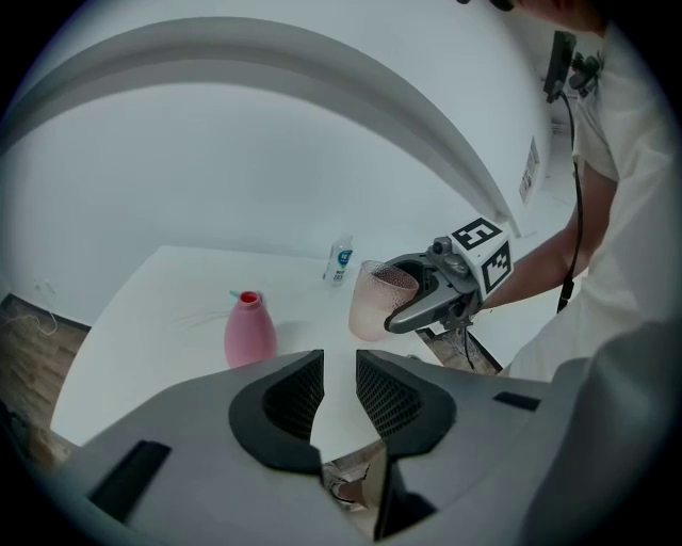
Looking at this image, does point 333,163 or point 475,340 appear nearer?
point 333,163

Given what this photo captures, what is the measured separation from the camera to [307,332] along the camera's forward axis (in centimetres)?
34.6

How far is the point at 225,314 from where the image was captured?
11.94 inches

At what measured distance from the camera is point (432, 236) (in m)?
0.933

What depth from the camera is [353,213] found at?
67.2 centimetres

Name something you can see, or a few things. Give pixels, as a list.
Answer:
- small clear bottle [340, 262]

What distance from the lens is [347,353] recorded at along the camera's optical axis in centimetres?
32.9

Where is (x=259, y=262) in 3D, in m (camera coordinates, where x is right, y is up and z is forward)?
(-0.284, 0.035, 0.517)

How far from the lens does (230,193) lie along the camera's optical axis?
1.505 ft

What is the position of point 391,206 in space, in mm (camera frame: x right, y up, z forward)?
(235, 318, 719)

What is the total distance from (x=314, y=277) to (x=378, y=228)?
41.5 centimetres

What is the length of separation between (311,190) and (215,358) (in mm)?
582

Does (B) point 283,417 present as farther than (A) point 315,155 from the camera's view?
No

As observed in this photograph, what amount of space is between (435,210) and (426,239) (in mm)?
183

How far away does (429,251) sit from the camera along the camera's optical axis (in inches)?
8.91

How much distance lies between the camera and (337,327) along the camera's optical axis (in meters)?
0.386

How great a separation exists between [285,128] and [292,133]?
3.1 cm
